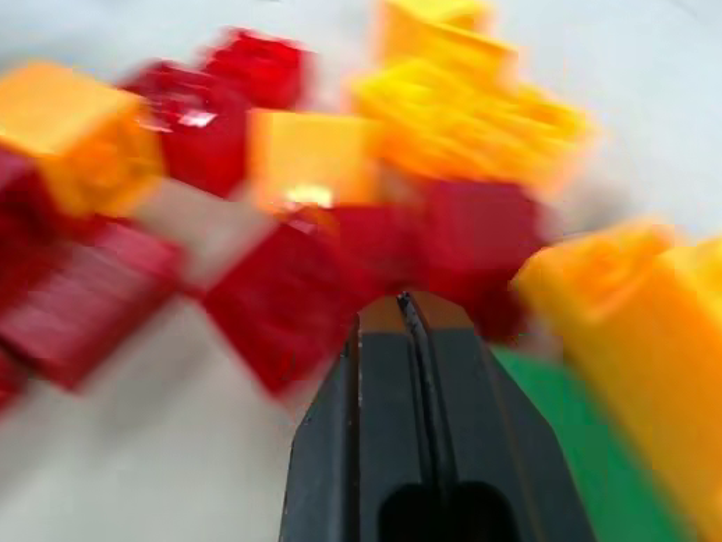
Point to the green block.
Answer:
[595, 485]

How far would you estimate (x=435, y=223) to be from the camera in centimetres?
12.1

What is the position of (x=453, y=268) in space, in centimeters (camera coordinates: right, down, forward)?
(1.9, -0.1, 11.3)

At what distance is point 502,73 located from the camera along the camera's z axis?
0.166m

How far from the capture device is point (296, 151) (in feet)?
0.479

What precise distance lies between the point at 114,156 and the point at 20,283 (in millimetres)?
40

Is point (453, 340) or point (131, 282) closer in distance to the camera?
point (453, 340)

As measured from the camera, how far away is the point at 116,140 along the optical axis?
14.2 cm

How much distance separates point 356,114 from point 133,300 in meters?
0.082

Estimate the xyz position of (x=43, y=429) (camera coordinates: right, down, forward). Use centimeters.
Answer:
(-6.7, 3.4, 11.7)

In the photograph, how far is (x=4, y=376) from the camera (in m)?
0.114

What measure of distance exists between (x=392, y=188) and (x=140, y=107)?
0.232 ft

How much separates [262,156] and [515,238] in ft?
0.226

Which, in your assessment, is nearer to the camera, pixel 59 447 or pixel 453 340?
pixel 453 340

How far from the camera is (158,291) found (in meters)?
0.129

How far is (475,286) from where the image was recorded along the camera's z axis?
116 mm

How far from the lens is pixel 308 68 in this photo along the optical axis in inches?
7.60
